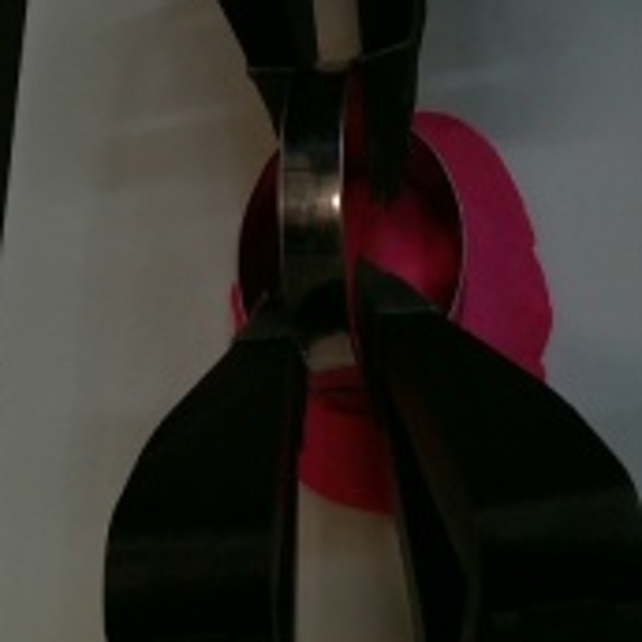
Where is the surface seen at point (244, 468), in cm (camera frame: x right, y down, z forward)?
(-1.1, 1.5, 8.3)

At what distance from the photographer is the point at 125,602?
0.235ft

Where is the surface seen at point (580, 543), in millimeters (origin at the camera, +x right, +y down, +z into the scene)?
(32, 20, 73)

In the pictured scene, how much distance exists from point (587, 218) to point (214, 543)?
0.385 feet

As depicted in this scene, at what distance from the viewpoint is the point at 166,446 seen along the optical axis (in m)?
0.087

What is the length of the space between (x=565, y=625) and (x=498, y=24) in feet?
0.402

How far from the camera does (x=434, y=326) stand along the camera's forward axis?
116 mm

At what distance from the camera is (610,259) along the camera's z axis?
146 millimetres

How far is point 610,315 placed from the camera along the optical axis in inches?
5.72

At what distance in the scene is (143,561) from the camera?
7.2 cm

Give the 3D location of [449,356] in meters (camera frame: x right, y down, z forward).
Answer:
(0.024, 0.005, 0.110)

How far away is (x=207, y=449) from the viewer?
87mm

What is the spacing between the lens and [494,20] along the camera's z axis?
15.6 centimetres

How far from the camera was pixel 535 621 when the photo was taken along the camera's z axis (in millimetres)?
72
